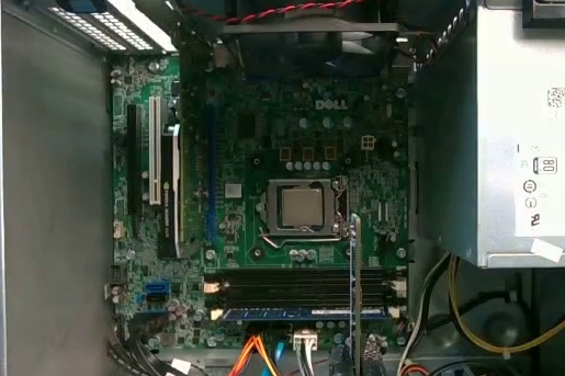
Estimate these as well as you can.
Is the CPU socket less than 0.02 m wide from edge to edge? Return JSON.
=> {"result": false}
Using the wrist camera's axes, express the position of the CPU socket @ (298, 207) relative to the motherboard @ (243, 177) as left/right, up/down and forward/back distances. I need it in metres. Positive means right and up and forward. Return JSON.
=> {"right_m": 0.046, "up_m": -0.025, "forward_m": -0.006}
